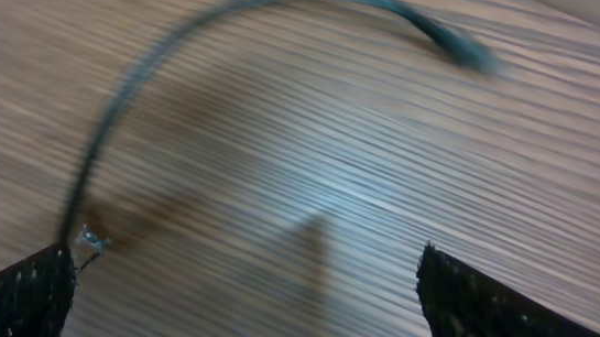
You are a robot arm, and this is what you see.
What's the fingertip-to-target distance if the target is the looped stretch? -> about 14.9 cm
